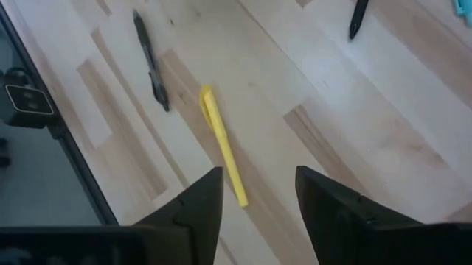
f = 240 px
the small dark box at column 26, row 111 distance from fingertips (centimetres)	31.6
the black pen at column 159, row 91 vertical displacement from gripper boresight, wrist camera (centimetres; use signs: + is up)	0.4
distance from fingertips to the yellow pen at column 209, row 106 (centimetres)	16.4
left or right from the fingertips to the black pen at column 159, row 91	left
